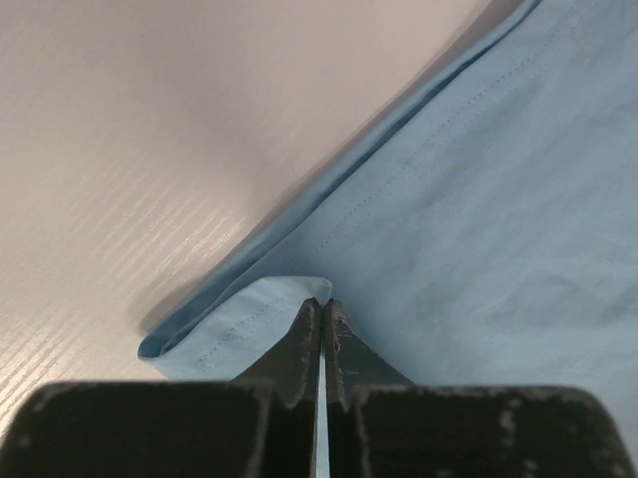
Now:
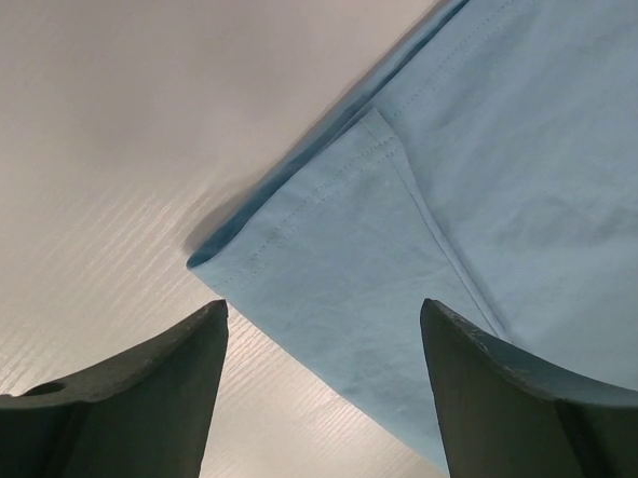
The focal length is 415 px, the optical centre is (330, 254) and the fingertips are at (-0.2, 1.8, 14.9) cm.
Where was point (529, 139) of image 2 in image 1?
[529, 217]
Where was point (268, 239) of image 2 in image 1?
[220, 341]
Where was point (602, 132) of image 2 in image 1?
[617, 207]
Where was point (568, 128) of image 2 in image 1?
[576, 205]
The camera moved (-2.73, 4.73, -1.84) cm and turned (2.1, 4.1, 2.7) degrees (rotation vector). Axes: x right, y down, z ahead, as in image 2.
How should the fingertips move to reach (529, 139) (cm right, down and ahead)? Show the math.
In image 1: (529, 217)
Lens distortion: small
Without the rotation = (529, 217) rotated by (-2.1, -4.1, -2.7) degrees = (492, 225)
Parallax in y = 225 - 139 = 86 px
Pixels from centre = 225 - 254 = -29 px
Depth = (focal length · move down - pixels from centre · move ahead) / parallax = (415 · 4.73 - (-29) · (-1.84)) / 86 = (1962.95 - 53.36) / 86 = 1909.59 / 86 = 22.2 cm
Right of the camera = (x - centre x) · depth / focal length = (529 - 330) · 22.2 / 415 = 10.6 cm
Down from the camera = (y - centre y) · depth / focal length = (139 - 254) · 22.2 / 415 = -6.2 cm
Offset = (right, down, depth) - fingertips = (10.6, -6.2, 22.2) - (-0.2, 1.8, 14.9) = (10.8, -8.0, 7.3) cm
Is that point where the fingertips would close? no
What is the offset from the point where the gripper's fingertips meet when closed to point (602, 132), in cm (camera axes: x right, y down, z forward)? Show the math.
In image 1: (617, 207)
Lens distortion: small
Without the rotation = (617, 207) rotated by (-2.1, -4.1, -2.7) degrees = (572, 212)
Parallax in y = 212 - 132 = 80 px
Pixels from centre = 212 - 254 = -42 px
Depth = (focal length · move down - pixels from centre · move ahead) / parallax = (415 · 4.73 - (-42) · (-1.84)) / 80 = (1962.95 - 77.28) / 80 = 1885.67 / 80 = 23.6 cm
Right of the camera ≈ 15.7 cm
Down from the camera ≈ -6.9 cm
Offset = (right, down, depth) - fingertips = (15.7, -6.9, 23.6) - (-0.2, 1.8, 14.9) = (15.9, -8.7, 8.7) cm
Is that point where the fingertips would close? no
